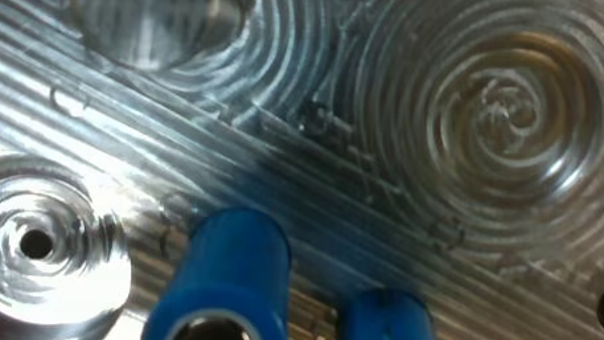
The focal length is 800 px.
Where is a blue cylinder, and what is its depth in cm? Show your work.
Pixel: (214, 334)
Opposite edges: (152, 310), (286, 316)
Apparent span = sqrt((286 - 152)^2 + (316 - 310)^2) = 134 px
Real span: about 1.7 cm
Distance = focal length * real span / apparent span = 800 * 1.7 / 134 = 10.1 cm
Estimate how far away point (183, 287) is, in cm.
10.3
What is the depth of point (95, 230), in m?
0.143
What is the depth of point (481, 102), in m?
0.145
